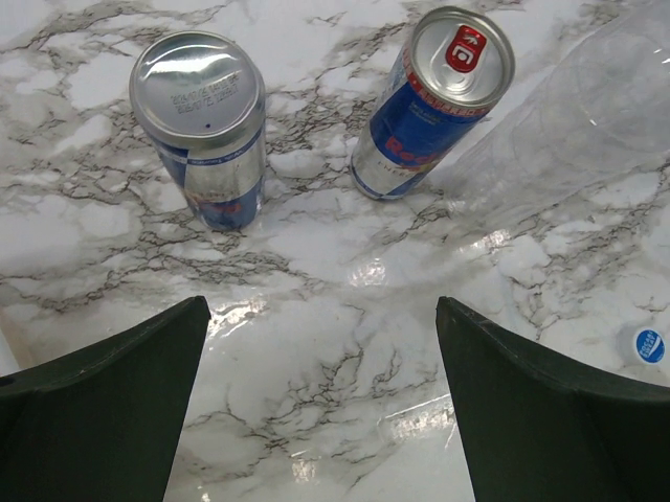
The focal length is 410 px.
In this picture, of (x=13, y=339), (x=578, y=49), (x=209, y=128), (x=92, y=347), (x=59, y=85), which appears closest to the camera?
(x=92, y=347)

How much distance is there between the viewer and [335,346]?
280mm

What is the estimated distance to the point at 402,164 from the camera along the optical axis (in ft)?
0.79

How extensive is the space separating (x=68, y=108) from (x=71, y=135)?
0.02 metres

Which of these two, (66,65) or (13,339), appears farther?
(66,65)

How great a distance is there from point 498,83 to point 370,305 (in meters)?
0.16

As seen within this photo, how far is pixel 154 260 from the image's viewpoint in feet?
0.89

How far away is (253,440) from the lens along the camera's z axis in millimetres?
260

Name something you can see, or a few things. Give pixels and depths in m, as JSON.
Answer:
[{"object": "cap", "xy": [649, 345], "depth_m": 0.304}, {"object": "bottle", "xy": [586, 115], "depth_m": 0.168}]

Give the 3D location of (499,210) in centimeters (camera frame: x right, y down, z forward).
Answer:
(10.1, -2.8, 25.4)

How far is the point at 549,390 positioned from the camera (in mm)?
71

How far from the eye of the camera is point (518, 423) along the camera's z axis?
8.3 centimetres

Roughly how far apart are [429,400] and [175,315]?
0.694 ft

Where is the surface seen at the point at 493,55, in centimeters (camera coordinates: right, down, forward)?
(7.2, -9.3, 18.8)

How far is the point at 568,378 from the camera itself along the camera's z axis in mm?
76

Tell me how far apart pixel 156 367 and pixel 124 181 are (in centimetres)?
20.9

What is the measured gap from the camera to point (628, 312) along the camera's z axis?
12.77 inches

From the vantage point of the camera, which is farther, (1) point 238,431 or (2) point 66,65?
(2) point 66,65
